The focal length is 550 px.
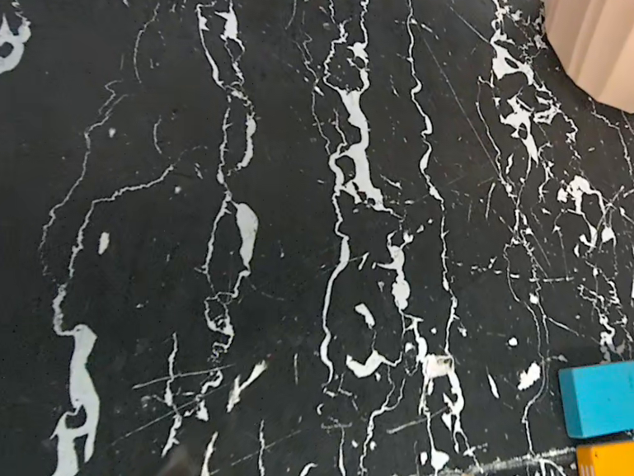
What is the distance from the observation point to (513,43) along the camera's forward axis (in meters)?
0.314

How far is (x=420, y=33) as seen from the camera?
1.007ft

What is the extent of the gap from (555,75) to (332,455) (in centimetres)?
23.3

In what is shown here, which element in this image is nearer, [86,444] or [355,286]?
[86,444]

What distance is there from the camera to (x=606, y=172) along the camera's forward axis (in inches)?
11.71

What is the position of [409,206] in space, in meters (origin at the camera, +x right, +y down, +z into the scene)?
(0.047, -0.015, 0.278)

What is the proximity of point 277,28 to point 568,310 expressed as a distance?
0.206 metres

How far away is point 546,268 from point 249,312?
14.8 cm

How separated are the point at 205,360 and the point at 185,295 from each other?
0.086 ft

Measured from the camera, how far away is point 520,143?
0.296 meters

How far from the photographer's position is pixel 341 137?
0.284 meters

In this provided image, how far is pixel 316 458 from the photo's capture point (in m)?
0.246

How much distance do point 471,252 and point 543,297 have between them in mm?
45

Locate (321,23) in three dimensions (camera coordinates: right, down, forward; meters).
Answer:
(0.003, -0.108, 0.300)

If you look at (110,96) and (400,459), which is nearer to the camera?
(400,459)

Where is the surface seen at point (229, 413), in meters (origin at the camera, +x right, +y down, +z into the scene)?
(-0.031, 0.064, 0.247)

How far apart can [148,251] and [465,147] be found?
0.513 feet

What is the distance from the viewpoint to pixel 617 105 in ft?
0.985

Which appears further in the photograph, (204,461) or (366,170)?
(366,170)

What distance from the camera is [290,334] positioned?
25.7cm

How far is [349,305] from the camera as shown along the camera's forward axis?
10.33 inches
